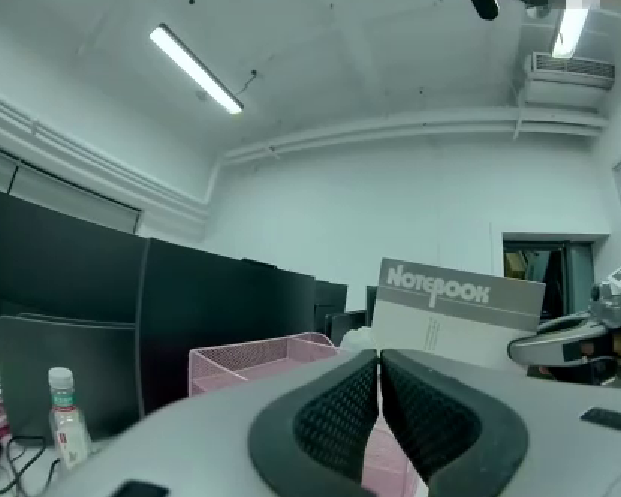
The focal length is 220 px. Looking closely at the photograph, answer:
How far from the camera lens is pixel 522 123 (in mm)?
1390

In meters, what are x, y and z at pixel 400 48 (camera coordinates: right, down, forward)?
(0.769, -2.026, 1.674)

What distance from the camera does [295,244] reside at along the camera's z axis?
2852 millimetres

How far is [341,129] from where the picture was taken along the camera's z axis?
7.854 ft

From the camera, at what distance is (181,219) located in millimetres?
3468

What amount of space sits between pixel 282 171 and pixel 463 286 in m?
3.357

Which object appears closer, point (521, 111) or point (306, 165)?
point (521, 111)

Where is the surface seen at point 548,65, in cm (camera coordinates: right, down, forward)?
(189.3, -162.9, 87.7)

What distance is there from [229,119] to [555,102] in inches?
163.36

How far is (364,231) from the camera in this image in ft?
7.922

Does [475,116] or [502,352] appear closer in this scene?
[502,352]

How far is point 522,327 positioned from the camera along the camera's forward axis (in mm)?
163

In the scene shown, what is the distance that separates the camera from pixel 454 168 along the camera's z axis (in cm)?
201.2

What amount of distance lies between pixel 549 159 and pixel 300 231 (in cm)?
306.7

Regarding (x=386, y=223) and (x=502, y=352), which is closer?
(x=502, y=352)

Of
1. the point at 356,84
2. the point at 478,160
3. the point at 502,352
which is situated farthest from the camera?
the point at 356,84

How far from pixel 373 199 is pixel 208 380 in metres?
2.422

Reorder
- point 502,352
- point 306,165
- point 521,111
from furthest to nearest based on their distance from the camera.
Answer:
1. point 306,165
2. point 521,111
3. point 502,352

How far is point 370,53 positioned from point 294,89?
1066 millimetres

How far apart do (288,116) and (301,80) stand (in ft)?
2.196

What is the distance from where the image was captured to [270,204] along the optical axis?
127.64 inches

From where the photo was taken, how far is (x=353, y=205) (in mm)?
2553

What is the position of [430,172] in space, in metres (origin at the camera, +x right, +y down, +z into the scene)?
(1.280, -0.847, 2.151)
